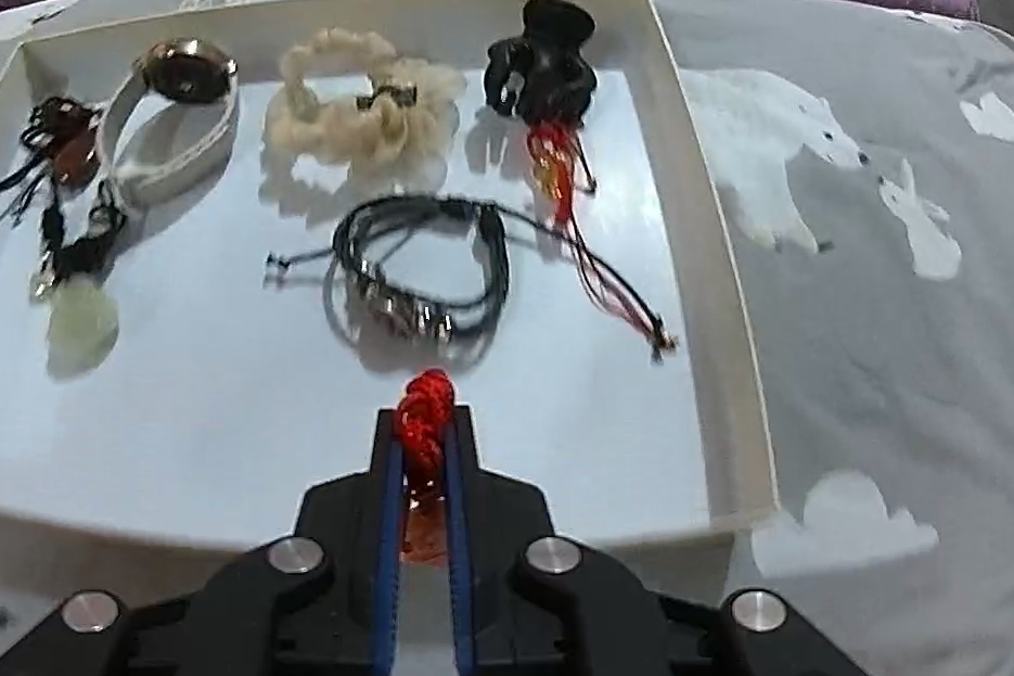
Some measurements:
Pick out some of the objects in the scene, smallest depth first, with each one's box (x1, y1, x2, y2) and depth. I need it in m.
1. red string bracelet: [394, 369, 455, 563]; 0.116 m
2. beige scrunchie: [265, 28, 464, 171]; 0.267 m
3. white wristwatch: [97, 39, 239, 207]; 0.281 m

